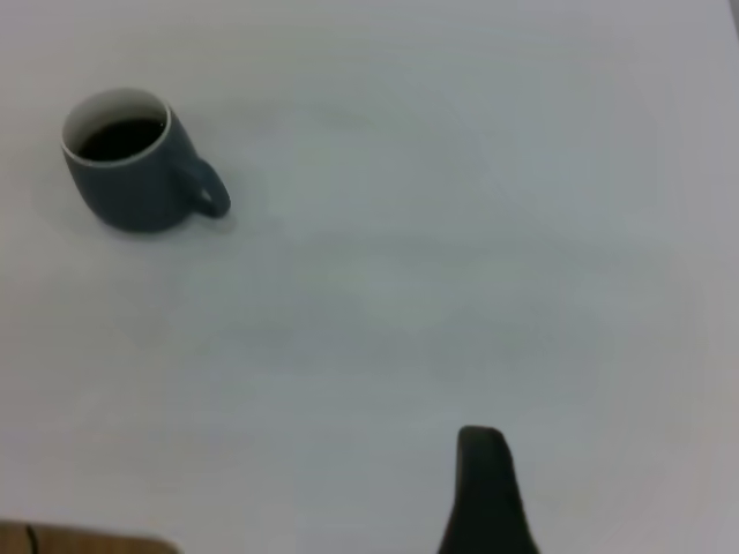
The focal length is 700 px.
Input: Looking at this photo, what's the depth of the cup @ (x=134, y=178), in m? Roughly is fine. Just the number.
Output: 0.51
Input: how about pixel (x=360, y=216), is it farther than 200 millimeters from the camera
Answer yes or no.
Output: Yes
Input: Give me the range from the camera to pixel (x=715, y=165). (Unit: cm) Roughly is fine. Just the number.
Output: 61
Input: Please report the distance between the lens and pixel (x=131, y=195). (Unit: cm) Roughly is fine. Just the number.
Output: 52
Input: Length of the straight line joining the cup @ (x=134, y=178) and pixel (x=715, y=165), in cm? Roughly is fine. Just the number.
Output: 48
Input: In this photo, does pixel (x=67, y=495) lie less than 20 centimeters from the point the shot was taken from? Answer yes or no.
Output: No
